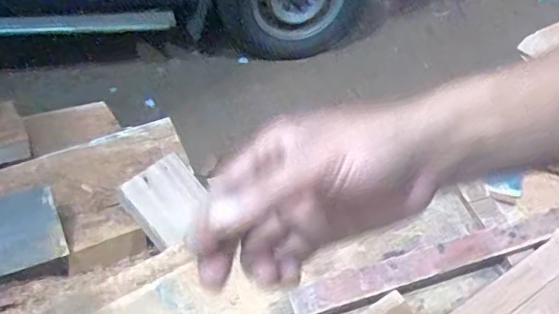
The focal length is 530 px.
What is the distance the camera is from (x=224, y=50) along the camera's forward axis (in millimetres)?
2200

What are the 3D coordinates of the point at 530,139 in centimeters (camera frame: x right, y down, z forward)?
(14.9, -1.1, 30.3)

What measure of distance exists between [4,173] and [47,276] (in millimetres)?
173

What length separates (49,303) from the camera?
0.733 m

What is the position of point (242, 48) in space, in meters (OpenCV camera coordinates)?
(-0.153, -0.460, 2.213)

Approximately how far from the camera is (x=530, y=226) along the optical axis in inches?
24.49

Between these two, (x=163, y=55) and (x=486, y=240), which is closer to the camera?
(x=486, y=240)

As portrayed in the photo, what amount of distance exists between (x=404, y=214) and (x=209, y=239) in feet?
0.363

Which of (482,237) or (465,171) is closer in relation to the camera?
(465,171)

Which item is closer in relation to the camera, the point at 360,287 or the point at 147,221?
the point at 360,287

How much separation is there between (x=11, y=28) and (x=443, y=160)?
2024 millimetres

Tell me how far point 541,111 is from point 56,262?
2.164 ft

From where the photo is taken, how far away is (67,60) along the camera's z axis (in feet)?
6.937

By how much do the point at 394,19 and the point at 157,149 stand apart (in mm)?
1954

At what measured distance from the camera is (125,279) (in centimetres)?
63.9

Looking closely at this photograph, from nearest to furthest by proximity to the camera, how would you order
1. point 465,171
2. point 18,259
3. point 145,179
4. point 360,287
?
point 465,171, point 360,287, point 18,259, point 145,179

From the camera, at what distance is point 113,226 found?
81.6cm

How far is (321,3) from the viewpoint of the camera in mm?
2181

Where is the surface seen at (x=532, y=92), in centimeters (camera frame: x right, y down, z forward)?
(15.3, -3.9, 30.5)

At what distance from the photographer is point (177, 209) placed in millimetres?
813

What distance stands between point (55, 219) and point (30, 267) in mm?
66

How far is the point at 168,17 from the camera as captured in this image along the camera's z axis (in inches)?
80.13

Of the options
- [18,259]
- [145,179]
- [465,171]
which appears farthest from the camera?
[145,179]
